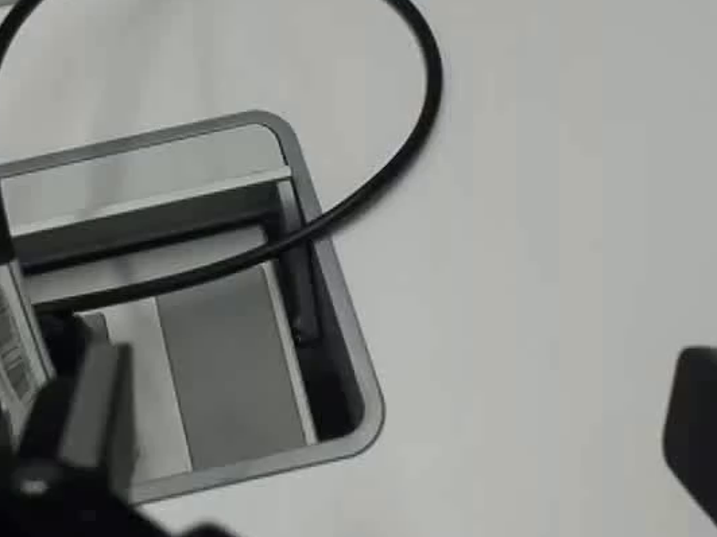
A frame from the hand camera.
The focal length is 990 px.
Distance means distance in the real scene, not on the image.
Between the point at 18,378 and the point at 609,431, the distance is 19.7 cm.
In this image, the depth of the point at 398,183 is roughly 39.5 cm.
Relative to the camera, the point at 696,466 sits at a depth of 16.4 cm.
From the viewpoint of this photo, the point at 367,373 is 35.1 cm away.
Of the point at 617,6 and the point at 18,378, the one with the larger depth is the point at 617,6.
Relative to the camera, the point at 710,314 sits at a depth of 36.9 cm.
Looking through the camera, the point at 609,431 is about 34.4 cm away.
